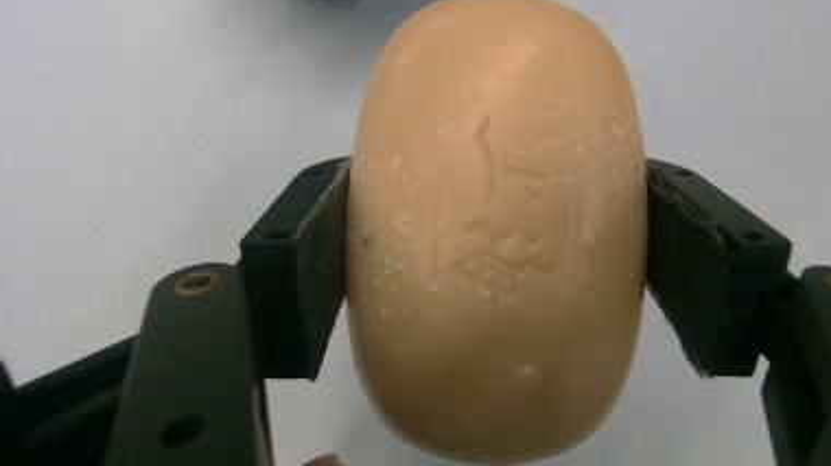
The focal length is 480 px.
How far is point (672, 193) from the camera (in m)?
0.088
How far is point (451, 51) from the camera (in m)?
0.082
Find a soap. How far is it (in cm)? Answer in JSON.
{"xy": [497, 195], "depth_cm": 7.6}
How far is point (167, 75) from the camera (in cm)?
19.4
